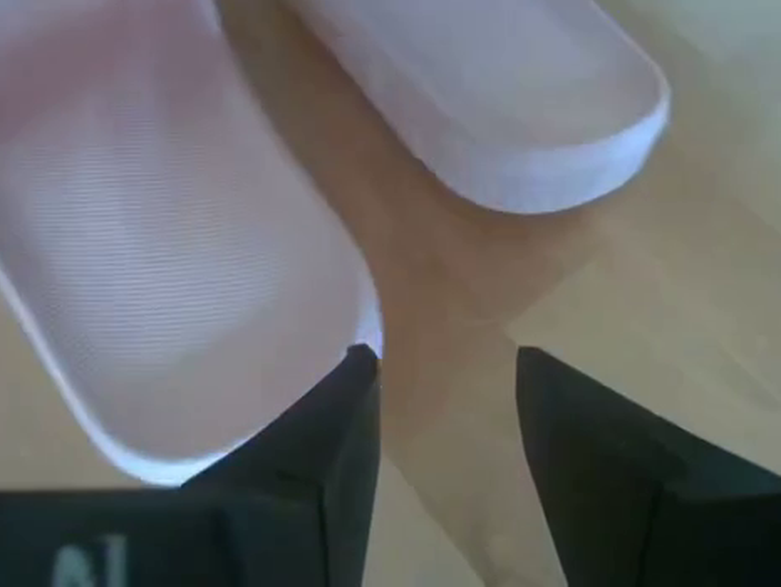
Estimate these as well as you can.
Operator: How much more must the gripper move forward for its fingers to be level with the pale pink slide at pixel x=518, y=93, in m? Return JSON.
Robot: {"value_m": 0.087}
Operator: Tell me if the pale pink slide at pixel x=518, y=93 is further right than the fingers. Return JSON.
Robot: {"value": true}
